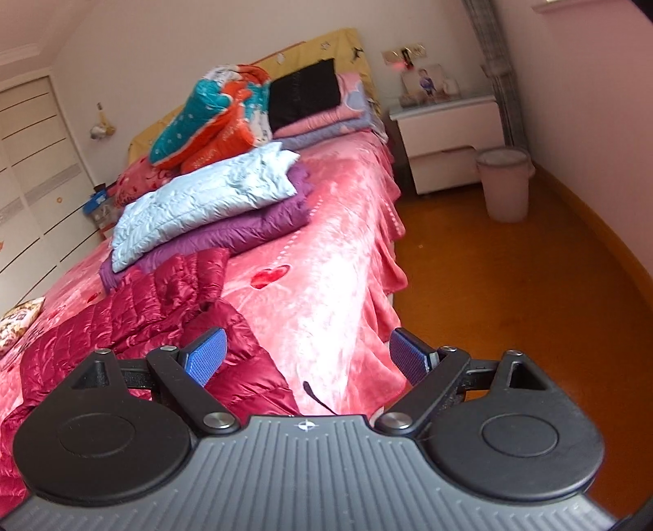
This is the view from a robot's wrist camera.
### Compared with the surface at (101, 231), is the surface at (544, 115) closer to the camera? Reply YES or NO.
YES

### What distance separates the bed at (339, 262) from the camera?
Approx. 0.46 meters

### Which sits further from the lens, the surface at (245, 12) or the surface at (115, 157)?
The surface at (115, 157)

### Please tell me the depth of the surface at (241, 116) as seen from the camera.
Approx. 1.25 meters

### camera to the surface at (277, 100) distance pls
Approx. 1.29 meters

### What's the depth to the surface at (299, 21)?
Approx. 1.30 meters

### I'm wondering how far the bed at (339, 262) is from the surface at (277, 100).
Approx. 1.16 meters

